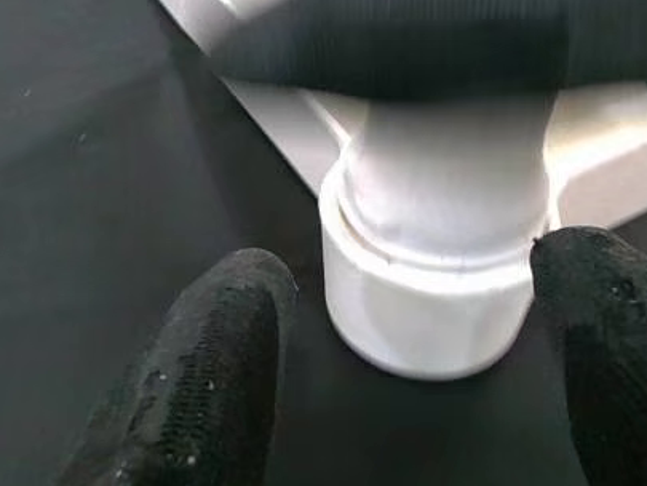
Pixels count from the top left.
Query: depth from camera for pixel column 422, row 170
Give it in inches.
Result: 4.9in
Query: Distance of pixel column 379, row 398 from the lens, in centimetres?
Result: 15.7cm
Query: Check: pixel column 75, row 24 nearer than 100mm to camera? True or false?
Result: false
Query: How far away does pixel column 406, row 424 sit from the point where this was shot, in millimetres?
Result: 151mm
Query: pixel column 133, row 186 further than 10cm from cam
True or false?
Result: true
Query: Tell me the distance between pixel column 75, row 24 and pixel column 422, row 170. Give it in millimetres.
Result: 213mm
